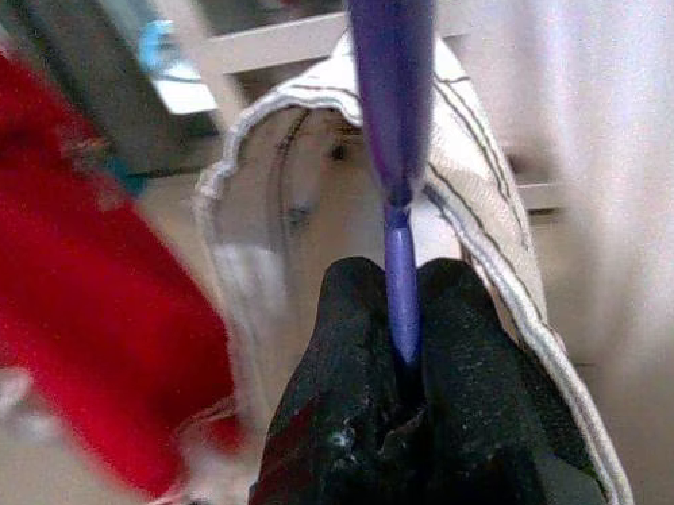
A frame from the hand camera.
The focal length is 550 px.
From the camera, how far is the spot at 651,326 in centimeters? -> 32.5 cm
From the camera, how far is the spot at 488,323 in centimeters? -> 7.3 cm
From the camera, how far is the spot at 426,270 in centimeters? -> 8.8 cm
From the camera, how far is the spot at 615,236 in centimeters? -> 30.6 cm
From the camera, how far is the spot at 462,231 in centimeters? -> 9.2 cm
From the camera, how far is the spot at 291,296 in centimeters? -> 15.6 cm
